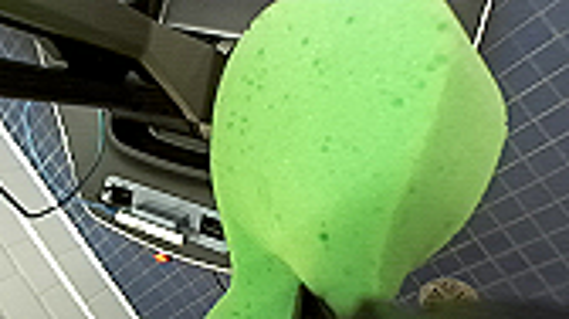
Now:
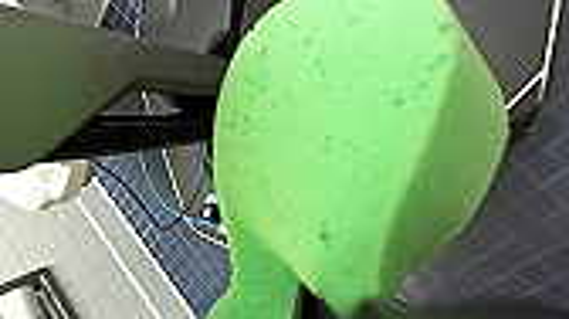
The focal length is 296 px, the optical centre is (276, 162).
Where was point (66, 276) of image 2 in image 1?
out of view
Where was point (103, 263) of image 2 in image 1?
out of view
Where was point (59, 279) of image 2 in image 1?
out of view
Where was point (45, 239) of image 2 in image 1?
out of view
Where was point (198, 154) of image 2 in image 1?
[103, 124]
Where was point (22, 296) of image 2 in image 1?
out of view
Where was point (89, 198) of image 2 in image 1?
out of view
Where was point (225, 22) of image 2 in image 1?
out of view
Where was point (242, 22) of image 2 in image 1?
out of view
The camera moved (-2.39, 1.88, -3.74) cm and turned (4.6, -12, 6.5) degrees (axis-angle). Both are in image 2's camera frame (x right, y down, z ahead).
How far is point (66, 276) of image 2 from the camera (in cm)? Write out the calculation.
Same point in image 1: out of view, so can't triangulate
Estimated depth: about 93.9 cm
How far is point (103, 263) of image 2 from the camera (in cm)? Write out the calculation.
Same point in image 1: out of view, so can't triangulate
Estimated depth: about 102.1 cm
